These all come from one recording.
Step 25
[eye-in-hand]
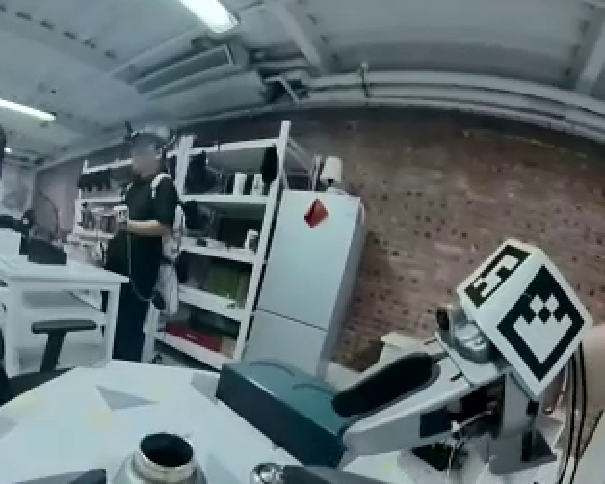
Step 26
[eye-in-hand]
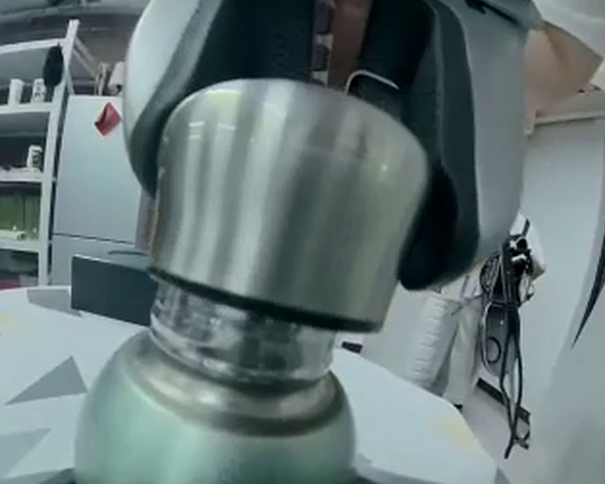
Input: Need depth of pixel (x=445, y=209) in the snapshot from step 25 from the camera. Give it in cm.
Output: The distance from the camera to pixel (x=445, y=209) in the snapshot from step 25 is 231 cm.
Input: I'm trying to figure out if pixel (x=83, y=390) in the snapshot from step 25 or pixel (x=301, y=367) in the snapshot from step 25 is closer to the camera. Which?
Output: Between pixel (x=83, y=390) in the snapshot from step 25 and pixel (x=301, y=367) in the snapshot from step 25, the one more in the foreground is pixel (x=83, y=390) in the snapshot from step 25.
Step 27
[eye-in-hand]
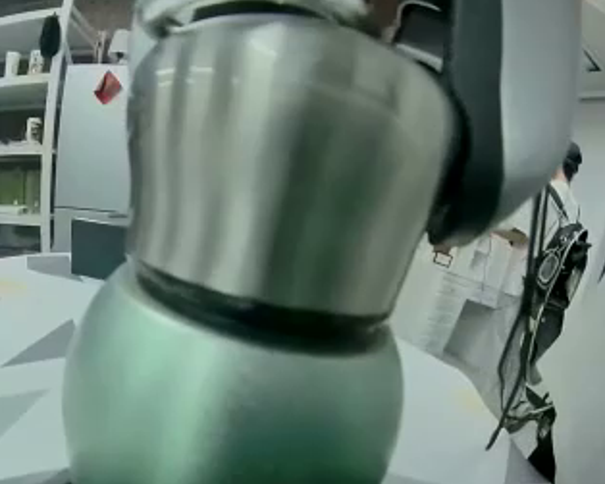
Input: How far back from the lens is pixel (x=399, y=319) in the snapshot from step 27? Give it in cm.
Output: Pixel (x=399, y=319) in the snapshot from step 27 appears at a camera distance of 232 cm.
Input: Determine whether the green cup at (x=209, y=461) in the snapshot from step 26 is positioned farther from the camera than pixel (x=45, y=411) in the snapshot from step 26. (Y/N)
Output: N
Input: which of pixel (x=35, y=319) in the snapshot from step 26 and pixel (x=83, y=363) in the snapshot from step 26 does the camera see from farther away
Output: Between pixel (x=83, y=363) in the snapshot from step 26 and pixel (x=35, y=319) in the snapshot from step 26, the one that lies farther from the camera is pixel (x=35, y=319) in the snapshot from step 26.
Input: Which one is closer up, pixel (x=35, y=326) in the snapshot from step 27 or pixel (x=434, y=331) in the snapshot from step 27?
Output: The nearer to the camera, of pixel (x=35, y=326) in the snapshot from step 27 and pixel (x=434, y=331) in the snapshot from step 27, is pixel (x=35, y=326) in the snapshot from step 27.
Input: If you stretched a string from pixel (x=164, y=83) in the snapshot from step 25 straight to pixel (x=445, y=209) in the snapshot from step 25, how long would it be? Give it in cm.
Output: The distance of pixel (x=164, y=83) in the snapshot from step 25 from pixel (x=445, y=209) in the snapshot from step 25 is about 272 cm.
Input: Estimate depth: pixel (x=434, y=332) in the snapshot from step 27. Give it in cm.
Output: Pixel (x=434, y=332) in the snapshot from step 27 has a depth from the camera of 212 cm.
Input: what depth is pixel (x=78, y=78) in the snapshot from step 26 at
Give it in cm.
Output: Along the camera's viewing axis, pixel (x=78, y=78) in the snapshot from step 26 is 171 cm out.
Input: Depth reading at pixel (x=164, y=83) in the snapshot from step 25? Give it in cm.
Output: The camera is separated from pixel (x=164, y=83) in the snapshot from step 25 by 268 cm.
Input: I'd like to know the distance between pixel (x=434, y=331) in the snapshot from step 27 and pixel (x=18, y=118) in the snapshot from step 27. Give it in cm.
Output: A straight line from pixel (x=434, y=331) in the snapshot from step 27 to pixel (x=18, y=118) in the snapshot from step 27 would be 351 cm long.
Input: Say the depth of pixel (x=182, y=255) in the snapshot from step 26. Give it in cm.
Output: The photo places pixel (x=182, y=255) in the snapshot from step 26 at a depth of 6 cm.
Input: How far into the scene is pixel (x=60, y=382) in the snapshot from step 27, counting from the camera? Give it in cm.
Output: Pixel (x=60, y=382) in the snapshot from step 27 lies at roughly 11 cm from the camera.
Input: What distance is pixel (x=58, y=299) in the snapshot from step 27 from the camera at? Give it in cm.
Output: The depth at pixel (x=58, y=299) in the snapshot from step 27 is 20 cm.
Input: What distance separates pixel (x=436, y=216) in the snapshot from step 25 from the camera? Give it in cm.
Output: The z-distance from the camera to pixel (x=436, y=216) in the snapshot from step 25 is 232 cm.
